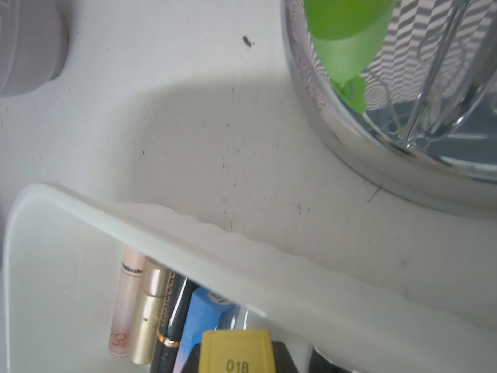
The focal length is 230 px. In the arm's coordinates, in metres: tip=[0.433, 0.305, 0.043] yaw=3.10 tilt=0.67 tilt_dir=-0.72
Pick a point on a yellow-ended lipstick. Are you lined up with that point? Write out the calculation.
Yellow-ended lipstick: at (237, 372)
Going straight down, the gripper lands at: (263, 323)
Error right in the picture ≈ 0.013 m (measured parallel to the ground, though from here the point appears left of the landing spot)
Error up in the picture ≈ 0.012 m (measured parallel to the ground, though from here the point appears below the landing spot)
Picture right, in the arm's axes = (cos(yaw), sin(yaw)) = (cos(3.10), sin(3.10)) = (-0.999, 0.042)
Picture up, in the arm's axes = (-sin(yaw), cos(yaw)) = (-0.042, -0.999)
Move = error right · picture right + error up · picture up = 0.013 · (-0.999, 0.042) + 0.012 · (-0.042, -0.999) = (-0.013, -0.011) m
New position = tip + move = (0.433, 0.305) + (-0.013, -0.011) = (0.420, 0.294) m
Distance to move = √((-0.013)² + (-0.011)²) = 0.017 m
Lined up (within 0.02 m)? 0.017 < 0.02, so yes
